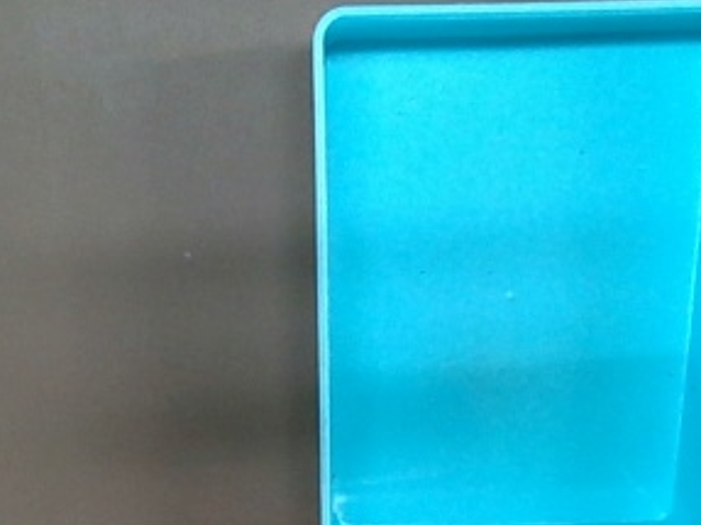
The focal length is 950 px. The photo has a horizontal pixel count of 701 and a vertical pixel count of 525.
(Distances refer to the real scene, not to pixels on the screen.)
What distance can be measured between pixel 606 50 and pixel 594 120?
38mm

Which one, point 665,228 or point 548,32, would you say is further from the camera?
point 665,228

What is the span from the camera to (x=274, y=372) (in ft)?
1.863

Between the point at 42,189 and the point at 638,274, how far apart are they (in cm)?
35.1

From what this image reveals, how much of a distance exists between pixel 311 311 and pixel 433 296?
0.239 ft

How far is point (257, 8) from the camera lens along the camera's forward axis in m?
0.528

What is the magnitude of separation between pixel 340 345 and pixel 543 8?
218 mm

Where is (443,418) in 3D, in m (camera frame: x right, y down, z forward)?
(0.056, 0.097, 0.583)

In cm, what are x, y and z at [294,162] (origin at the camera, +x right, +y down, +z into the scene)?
(-3.3, -5.6, 54.6)

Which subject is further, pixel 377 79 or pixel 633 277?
pixel 633 277

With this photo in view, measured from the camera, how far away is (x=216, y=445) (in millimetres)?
573

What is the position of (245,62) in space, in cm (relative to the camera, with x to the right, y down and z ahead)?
(-5.9, -11.0, 53.3)

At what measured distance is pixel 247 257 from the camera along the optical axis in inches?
21.78

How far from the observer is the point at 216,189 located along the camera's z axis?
1.785 feet

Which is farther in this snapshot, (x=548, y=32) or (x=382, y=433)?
(x=382, y=433)

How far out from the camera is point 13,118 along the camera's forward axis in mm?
526

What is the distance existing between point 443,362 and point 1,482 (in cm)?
28.4

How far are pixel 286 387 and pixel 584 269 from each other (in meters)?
0.189

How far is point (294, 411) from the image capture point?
57.3 cm

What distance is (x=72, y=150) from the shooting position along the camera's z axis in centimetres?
53.3

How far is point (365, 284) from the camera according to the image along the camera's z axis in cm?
56.2
